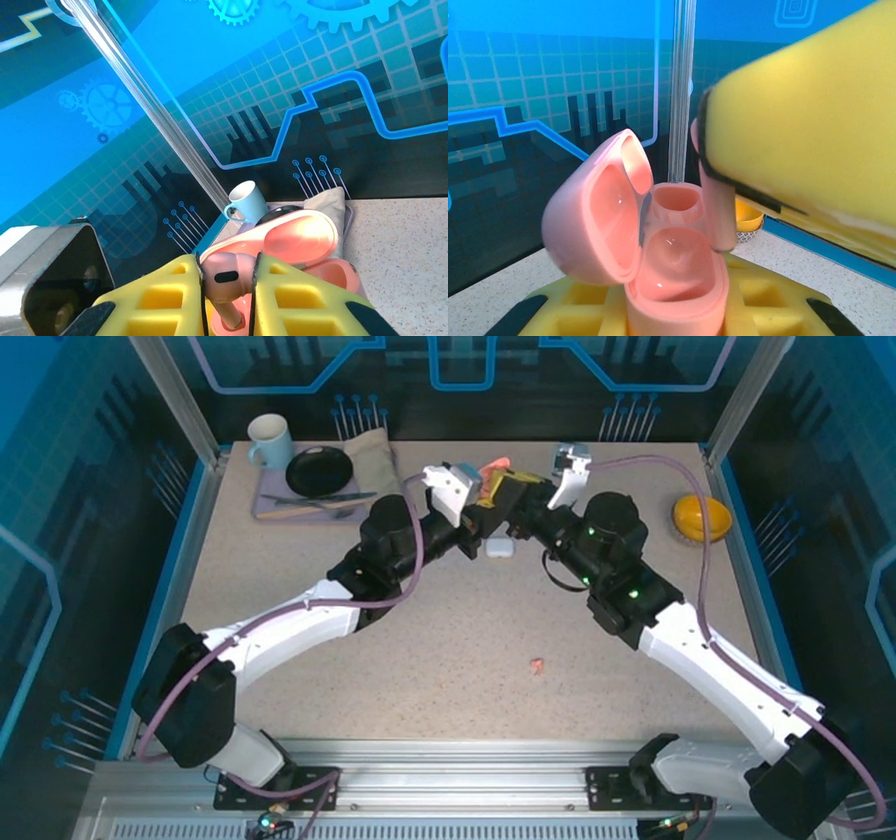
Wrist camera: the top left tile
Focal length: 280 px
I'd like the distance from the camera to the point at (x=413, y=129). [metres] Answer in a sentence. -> The camera is separated from the point at (x=413, y=129) by 0.475 metres.
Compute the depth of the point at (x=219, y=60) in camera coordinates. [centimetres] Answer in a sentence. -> From the viewpoint of this photo, the point at (x=219, y=60) is 61.4 centimetres away.
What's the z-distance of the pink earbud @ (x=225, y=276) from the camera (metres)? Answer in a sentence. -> The pink earbud @ (x=225, y=276) appears at a camera distance of 0.079 metres.
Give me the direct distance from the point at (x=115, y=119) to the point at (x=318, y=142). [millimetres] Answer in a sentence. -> The vector from the point at (x=115, y=119) to the point at (x=318, y=142) has a length of 541 millimetres.
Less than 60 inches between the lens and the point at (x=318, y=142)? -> yes
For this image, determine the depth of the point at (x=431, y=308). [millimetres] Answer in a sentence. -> The range from the camera to the point at (x=431, y=308) is 383 millimetres.
